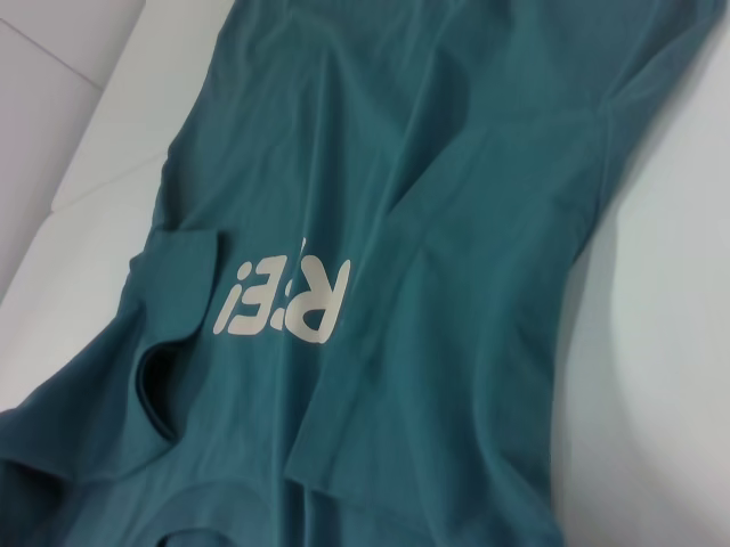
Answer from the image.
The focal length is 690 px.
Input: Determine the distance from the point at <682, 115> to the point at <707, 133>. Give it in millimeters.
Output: 15mm
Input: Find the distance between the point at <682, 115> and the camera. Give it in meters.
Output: 0.270m
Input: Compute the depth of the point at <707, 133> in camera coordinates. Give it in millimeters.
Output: 259mm
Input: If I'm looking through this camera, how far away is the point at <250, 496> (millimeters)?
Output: 342mm
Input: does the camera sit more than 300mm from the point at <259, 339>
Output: Yes
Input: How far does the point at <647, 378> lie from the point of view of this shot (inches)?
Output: 9.3in
